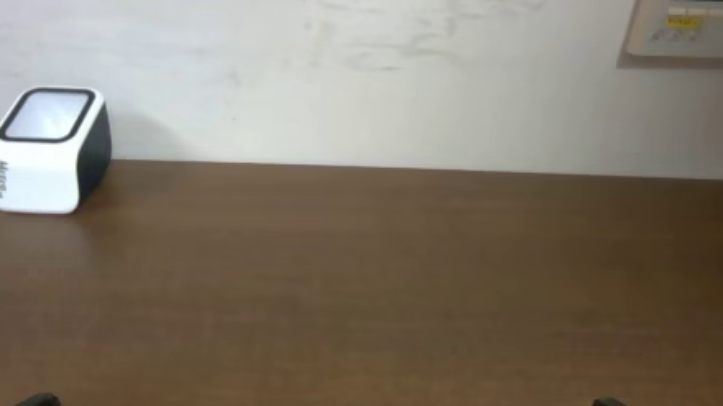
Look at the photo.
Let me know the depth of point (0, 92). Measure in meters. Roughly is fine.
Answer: 0.56 m or so.
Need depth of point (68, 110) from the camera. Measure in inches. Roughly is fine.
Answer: Roughly 20 in.
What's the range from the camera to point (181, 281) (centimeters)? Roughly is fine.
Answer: 40 cm from the camera.
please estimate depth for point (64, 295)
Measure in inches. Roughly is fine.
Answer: It's roughly 15 in from the lens.
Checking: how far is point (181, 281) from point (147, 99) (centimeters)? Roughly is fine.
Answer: 27 cm
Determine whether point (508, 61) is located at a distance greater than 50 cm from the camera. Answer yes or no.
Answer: yes
